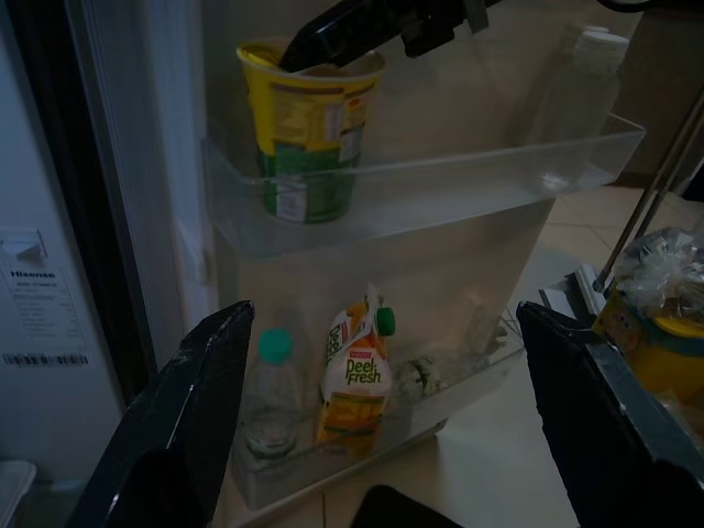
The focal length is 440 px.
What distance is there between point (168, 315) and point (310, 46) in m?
0.25

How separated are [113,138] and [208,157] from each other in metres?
0.07

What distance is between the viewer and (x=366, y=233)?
1.040 ft

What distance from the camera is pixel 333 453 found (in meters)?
0.51

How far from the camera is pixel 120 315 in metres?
0.37

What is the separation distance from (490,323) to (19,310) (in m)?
0.57

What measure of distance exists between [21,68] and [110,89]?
0.155ft

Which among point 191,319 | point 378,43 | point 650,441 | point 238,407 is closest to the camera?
point 650,441

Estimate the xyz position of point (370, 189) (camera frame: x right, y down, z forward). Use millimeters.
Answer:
(8, -52, 294)

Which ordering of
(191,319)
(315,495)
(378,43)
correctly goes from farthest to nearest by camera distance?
(315,495) > (191,319) > (378,43)

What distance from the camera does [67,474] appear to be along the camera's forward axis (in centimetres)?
47.4

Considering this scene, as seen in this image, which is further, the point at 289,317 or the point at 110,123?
the point at 289,317

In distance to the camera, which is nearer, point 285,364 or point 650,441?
point 650,441

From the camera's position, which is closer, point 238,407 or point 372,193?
point 238,407

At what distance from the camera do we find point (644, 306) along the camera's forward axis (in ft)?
3.12

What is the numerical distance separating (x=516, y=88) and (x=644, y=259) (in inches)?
28.30

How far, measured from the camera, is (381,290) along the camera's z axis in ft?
1.66

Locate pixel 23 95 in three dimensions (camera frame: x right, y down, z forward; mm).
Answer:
(-201, -104, 262)

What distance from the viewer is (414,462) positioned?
34.04 inches

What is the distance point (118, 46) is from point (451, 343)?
22.18 inches

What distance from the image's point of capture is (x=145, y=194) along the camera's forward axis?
30.8 cm

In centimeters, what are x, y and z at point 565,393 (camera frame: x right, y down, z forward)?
(4.0, 2.4, 8.5)

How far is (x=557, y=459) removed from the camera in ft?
0.29
